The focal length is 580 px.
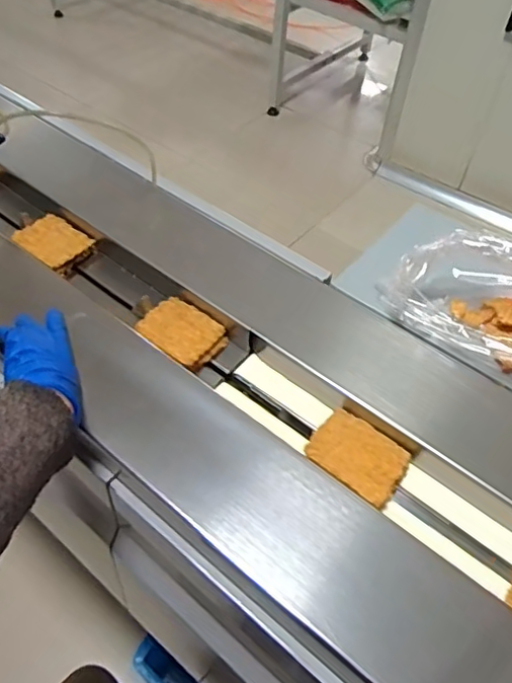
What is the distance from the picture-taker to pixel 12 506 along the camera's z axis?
0.39m

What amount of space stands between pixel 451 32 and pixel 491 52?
14.2 cm

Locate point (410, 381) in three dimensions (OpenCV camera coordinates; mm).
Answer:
(396, 97, 1490)

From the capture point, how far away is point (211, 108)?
2.38 m

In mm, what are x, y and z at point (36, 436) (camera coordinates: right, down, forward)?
(-167, 70, 445)

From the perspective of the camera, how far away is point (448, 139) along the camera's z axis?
204.9 cm

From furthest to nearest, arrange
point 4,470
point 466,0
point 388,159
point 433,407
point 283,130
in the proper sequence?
point 283,130, point 388,159, point 466,0, point 433,407, point 4,470

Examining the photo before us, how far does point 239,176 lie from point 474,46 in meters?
1.01

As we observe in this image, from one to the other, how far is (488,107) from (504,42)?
219mm

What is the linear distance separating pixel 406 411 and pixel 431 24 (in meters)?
1.28

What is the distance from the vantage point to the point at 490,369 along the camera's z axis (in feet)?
2.27

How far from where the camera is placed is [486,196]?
6.906 ft

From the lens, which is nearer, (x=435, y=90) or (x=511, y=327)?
(x=511, y=327)

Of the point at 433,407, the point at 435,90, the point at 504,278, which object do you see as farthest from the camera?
the point at 435,90

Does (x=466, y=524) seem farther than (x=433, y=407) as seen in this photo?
No

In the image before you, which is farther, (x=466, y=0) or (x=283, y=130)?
(x=283, y=130)

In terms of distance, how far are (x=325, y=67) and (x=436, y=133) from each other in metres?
0.83

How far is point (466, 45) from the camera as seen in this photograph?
1807mm

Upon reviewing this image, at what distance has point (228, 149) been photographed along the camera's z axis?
2.37 meters

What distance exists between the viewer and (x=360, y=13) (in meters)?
2.10

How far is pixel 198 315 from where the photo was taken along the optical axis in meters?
0.68

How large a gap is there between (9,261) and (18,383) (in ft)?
1.44

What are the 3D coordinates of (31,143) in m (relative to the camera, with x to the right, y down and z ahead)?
(-0.332, -0.296, 0.833)
